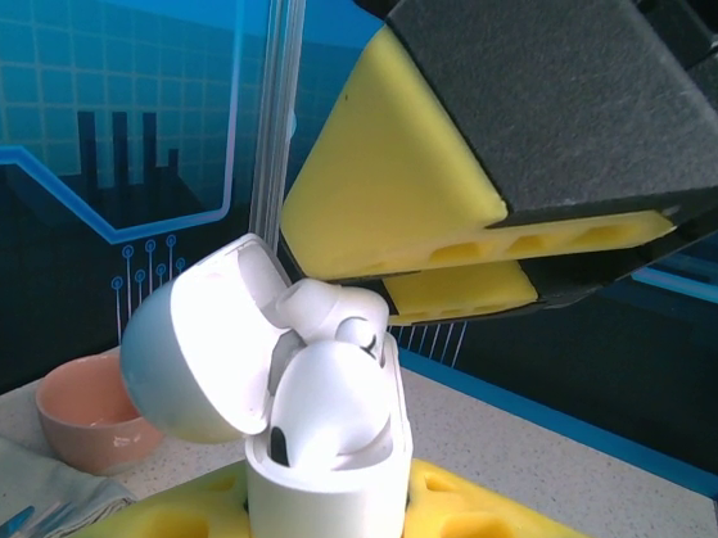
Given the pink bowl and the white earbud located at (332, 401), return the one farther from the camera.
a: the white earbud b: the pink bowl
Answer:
b
